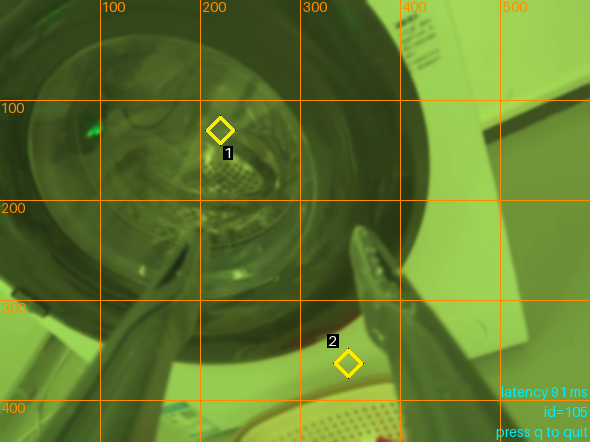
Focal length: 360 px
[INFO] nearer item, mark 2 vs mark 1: mark 1
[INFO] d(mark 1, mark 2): 15.6 inches
